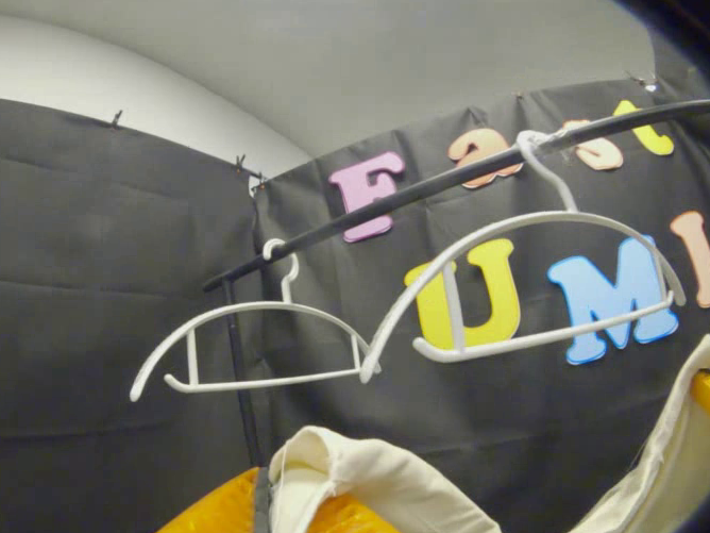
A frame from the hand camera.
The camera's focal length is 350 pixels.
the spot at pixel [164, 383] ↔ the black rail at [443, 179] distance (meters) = 0.794
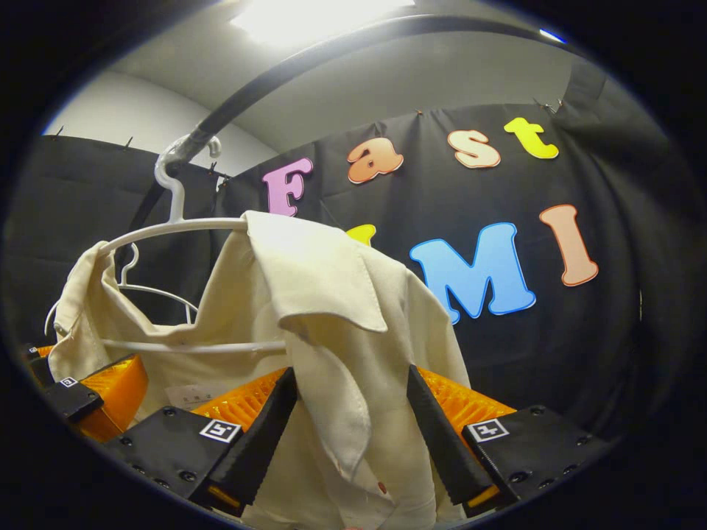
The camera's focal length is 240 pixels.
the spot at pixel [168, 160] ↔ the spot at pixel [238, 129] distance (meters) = 2.834
